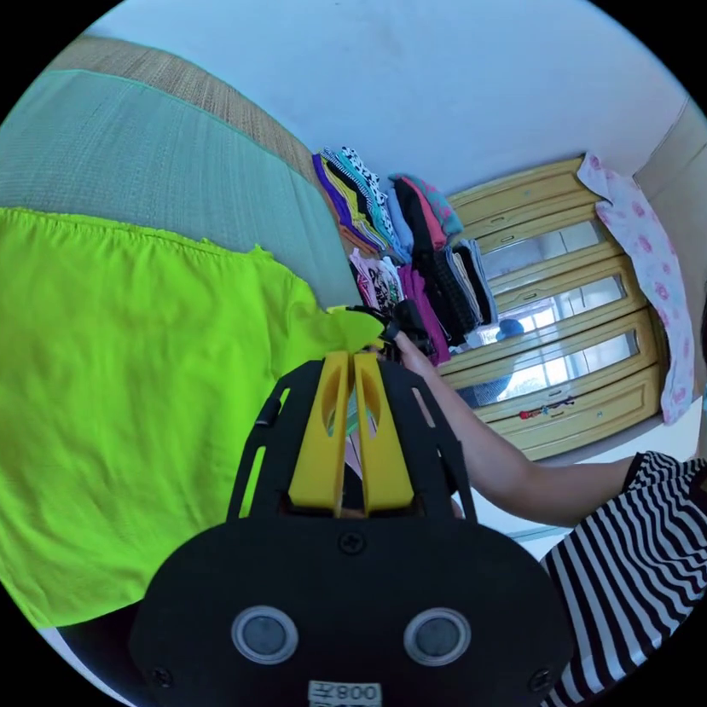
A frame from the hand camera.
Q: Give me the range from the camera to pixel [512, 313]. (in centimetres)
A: approx. 137.5 cm
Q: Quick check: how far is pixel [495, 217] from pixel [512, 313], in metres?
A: approx. 0.652 m
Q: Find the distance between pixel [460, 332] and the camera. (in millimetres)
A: approx. 1088 mm
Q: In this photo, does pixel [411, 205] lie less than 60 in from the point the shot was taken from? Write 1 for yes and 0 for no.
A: 1
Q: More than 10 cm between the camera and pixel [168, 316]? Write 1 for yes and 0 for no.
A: 1
